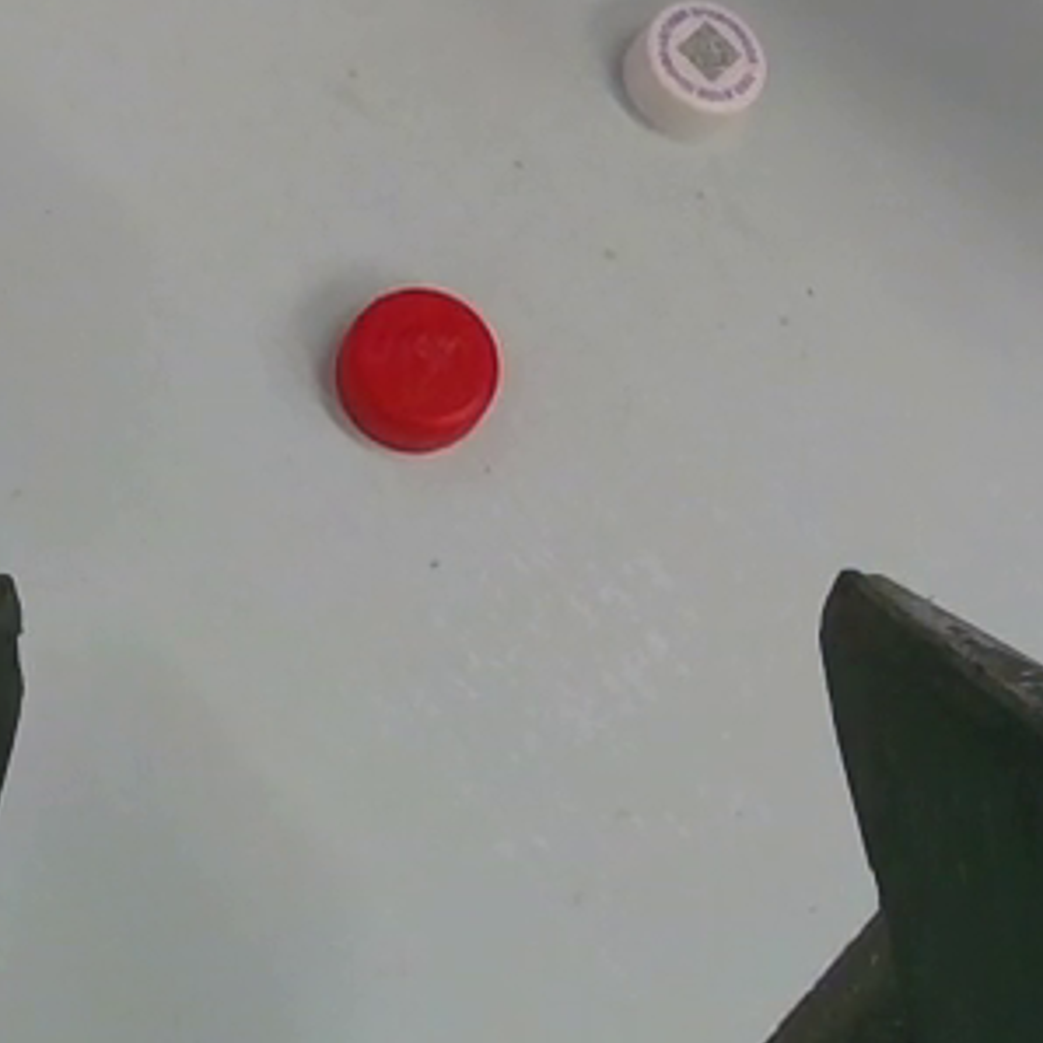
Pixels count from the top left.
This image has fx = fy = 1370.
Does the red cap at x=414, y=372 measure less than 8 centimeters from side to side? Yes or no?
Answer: Yes
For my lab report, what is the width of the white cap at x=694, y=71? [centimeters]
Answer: Approx. 3.3 centimeters
